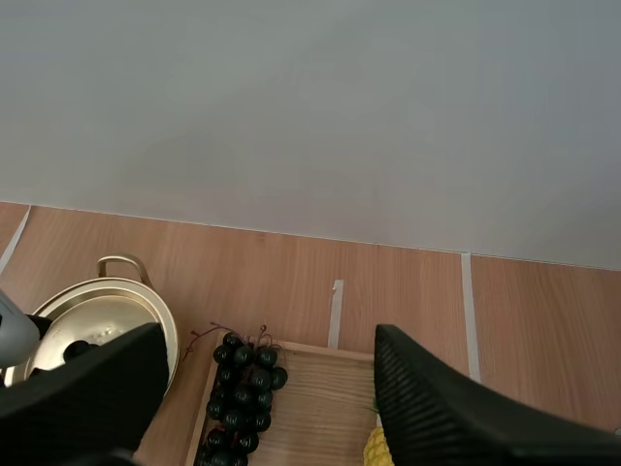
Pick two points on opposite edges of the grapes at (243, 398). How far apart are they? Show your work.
Physical size ≈ 6.4 cm
Edges: (210, 393), (271, 403)
Apparent size = sqrt((271 - 210)^2 + (403 - 393)^2) = 62 px
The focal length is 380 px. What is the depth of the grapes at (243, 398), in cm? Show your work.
Depth = focal length * physical size / apparent size = 380 * 6.4 / 62 = 39.2 cm
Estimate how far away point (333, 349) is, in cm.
41.9
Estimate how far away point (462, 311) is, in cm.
46.3
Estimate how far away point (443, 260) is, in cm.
49.7
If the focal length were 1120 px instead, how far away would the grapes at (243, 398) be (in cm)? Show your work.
Depth = focal length * physical size / apparent size = 1120 * 6.4 / 62 = 115.6 cm
